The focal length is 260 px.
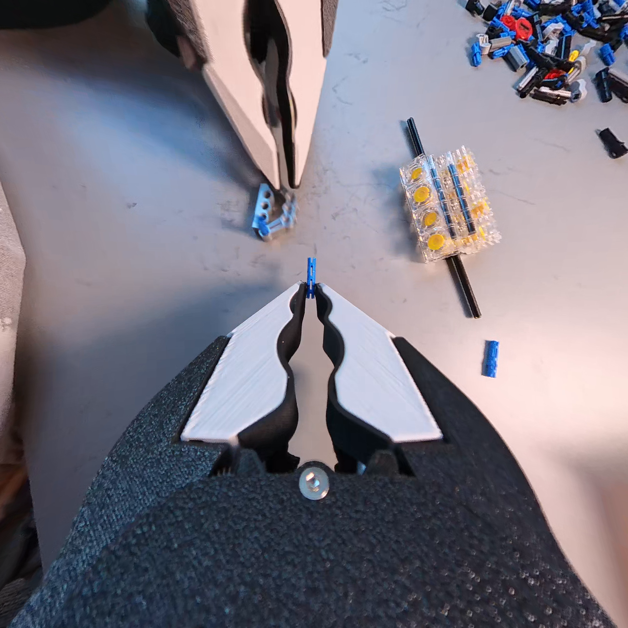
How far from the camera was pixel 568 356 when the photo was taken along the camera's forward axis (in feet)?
0.578

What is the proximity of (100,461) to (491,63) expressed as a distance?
15.50 inches

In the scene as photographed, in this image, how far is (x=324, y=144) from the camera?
7.59 inches

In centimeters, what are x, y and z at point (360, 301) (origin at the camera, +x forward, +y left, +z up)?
(17.7, -3.1, 0.9)

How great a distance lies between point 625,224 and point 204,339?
309mm

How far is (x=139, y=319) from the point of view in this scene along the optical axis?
0.555 feet

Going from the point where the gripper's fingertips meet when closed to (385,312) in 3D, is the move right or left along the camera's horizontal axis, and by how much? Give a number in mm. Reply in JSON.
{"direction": "right", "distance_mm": 48}

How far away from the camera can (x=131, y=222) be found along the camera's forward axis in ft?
0.585

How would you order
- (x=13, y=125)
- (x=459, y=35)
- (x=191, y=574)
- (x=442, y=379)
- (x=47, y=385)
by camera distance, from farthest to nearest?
(x=459, y=35) → (x=13, y=125) → (x=47, y=385) → (x=442, y=379) → (x=191, y=574)

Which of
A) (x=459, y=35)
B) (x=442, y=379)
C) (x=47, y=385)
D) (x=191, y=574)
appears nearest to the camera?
(x=191, y=574)

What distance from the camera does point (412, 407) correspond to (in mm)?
72

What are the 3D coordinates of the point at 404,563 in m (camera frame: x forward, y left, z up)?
(0.042, -0.014, -0.040)

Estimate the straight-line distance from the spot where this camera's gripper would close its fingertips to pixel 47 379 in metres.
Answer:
0.172

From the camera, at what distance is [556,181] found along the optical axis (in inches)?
7.69

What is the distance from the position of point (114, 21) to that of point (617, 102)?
0.394 meters

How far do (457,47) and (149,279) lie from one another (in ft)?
0.964

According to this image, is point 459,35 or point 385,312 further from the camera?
point 459,35

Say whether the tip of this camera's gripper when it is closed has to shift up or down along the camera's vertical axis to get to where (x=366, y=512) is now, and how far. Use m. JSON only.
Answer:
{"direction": "down", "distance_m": 0.050}

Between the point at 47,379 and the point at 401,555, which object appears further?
the point at 47,379

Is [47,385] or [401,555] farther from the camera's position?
[47,385]

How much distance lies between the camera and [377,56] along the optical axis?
0.206 m

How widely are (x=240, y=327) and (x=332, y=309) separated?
0.126 ft

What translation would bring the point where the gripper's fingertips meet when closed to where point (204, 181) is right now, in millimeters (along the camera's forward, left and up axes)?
(32, 77, 78)

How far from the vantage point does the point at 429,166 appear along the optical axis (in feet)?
0.561

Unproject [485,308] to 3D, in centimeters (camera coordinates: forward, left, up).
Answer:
(17.9, -11.7, 0.4)

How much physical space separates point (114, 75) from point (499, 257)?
309mm

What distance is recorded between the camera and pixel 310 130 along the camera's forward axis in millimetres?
157
